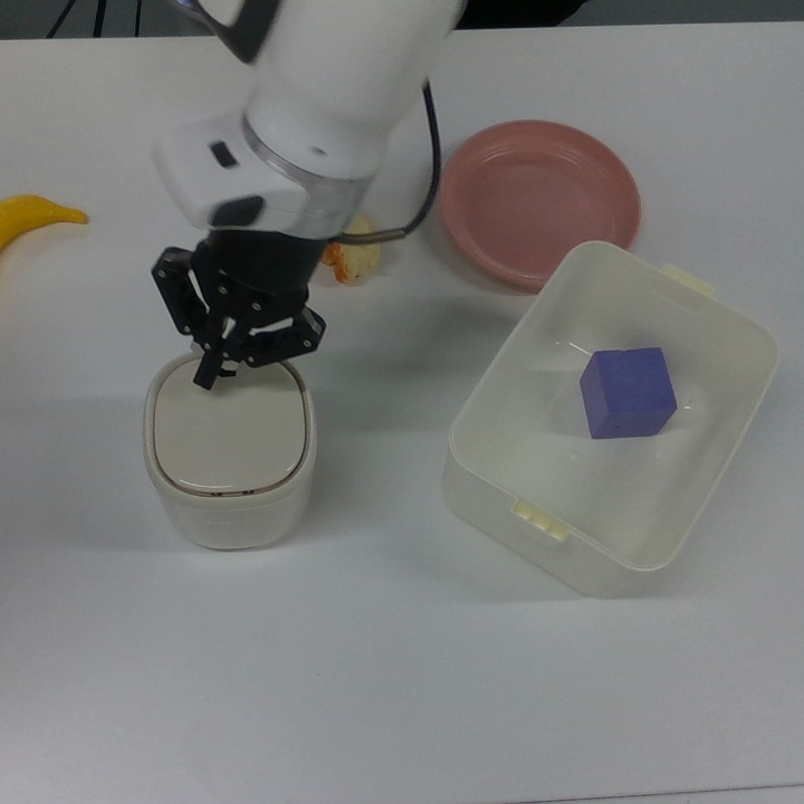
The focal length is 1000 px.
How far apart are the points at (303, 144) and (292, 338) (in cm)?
16.7
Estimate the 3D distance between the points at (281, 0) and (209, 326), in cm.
23.5
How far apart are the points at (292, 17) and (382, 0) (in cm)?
5.3
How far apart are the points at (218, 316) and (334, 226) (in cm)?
12.2
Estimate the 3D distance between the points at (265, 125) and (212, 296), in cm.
14.6
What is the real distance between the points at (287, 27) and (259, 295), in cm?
19.3
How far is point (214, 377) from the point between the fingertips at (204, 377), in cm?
1.6
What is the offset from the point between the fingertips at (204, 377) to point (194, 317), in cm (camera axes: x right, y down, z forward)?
-0.2, -4.2, -4.2
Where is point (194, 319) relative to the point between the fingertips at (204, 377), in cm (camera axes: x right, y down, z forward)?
-0.2, -4.0, -4.4
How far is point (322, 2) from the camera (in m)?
0.499
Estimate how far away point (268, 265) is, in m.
0.617
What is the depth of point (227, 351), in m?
0.706
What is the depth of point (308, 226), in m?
0.589
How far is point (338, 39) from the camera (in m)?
0.503
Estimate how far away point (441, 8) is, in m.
0.505
